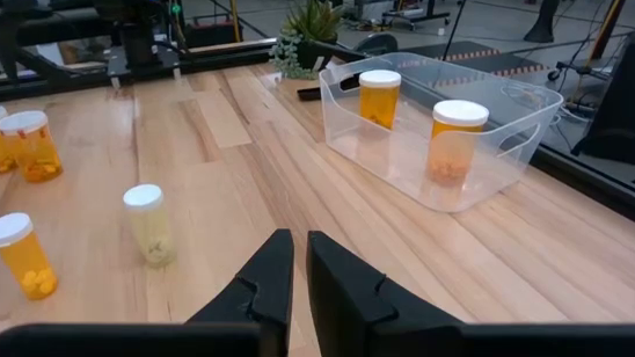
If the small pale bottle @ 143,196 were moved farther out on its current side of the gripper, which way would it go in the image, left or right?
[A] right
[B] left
B
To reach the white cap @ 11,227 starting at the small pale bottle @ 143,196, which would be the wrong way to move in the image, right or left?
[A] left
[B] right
B
